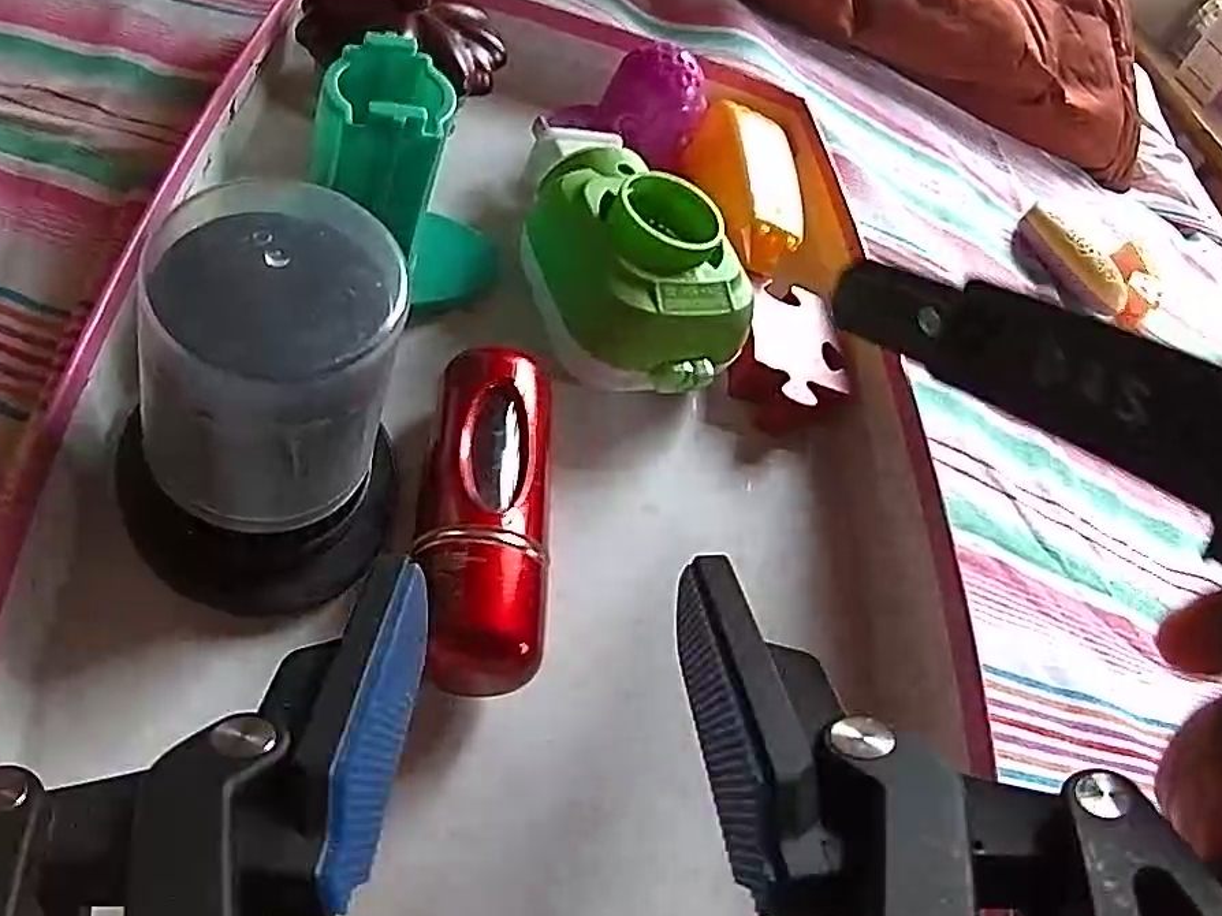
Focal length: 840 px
A rangefinder aimed at the red can at <481, 510> accidentally measured the purple toy at <655, 97> instead. Is the resulting reading for the red can at <481, 510> too low or too high?
too high
At a constant speed, which of the purple toy at <655, 97> or the red can at <481, 510> would the camera reach later if heading straight for it?
the purple toy
